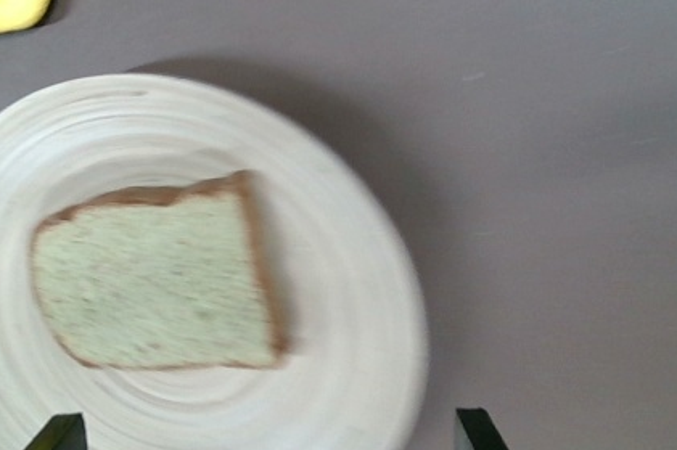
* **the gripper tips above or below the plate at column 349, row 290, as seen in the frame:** below
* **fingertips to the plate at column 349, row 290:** 17.8 cm
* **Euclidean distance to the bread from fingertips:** 20.7 cm
